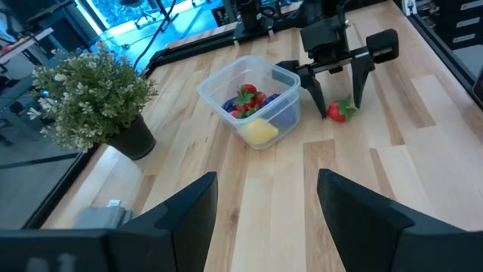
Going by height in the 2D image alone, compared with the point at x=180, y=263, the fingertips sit higher.
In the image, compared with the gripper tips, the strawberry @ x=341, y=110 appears higher.
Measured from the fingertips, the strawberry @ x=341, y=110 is 30.6 cm away.
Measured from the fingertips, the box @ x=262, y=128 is 25.2 cm away.
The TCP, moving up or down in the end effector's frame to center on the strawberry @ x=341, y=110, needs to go 3.2 cm down.
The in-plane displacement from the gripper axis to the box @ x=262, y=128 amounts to 1.6 cm right and 5.3 cm down.
